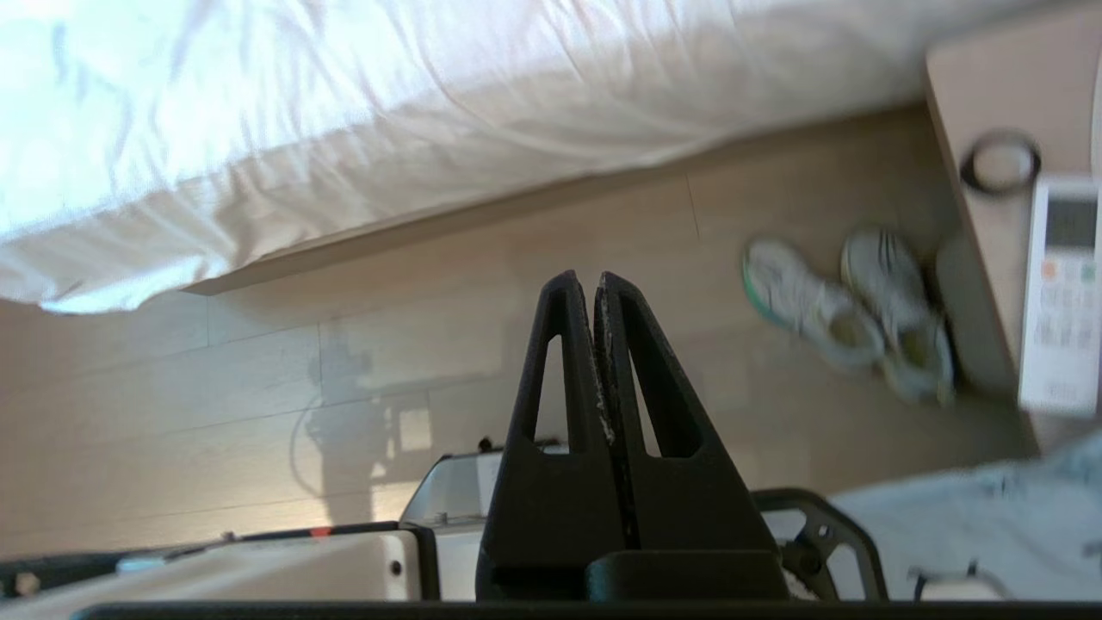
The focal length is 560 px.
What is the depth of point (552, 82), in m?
0.620
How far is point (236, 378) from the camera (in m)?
1.399
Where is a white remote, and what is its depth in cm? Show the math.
Position in the image: (1061, 330)
Endpoints: (1057, 413), (1073, 177)
Apparent span = √((1073 - 1057)² + (413 - 177)²) = 237 px
True span ≈ 20.6 cm
Depth = focal length × true span / apparent span = 560 × 20.6 / 237 = 48.7 cm
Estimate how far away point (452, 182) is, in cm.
79.6
